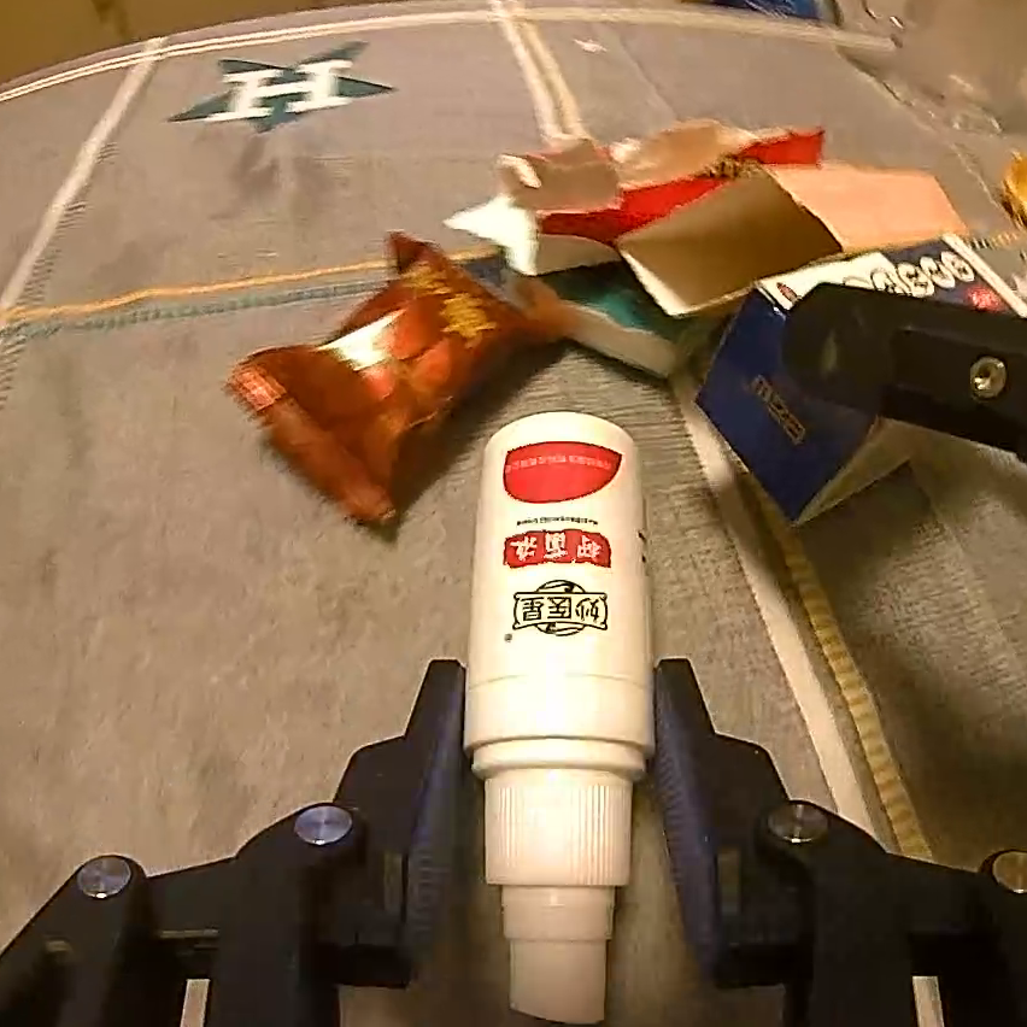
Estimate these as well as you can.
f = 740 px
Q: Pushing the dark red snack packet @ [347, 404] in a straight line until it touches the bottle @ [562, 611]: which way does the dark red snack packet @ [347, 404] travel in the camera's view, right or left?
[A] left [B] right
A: B
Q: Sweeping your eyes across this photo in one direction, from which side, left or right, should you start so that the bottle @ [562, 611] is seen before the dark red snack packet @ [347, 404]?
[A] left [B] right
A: B
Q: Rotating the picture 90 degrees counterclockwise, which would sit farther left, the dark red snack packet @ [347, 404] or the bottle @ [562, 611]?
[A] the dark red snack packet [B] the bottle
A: A
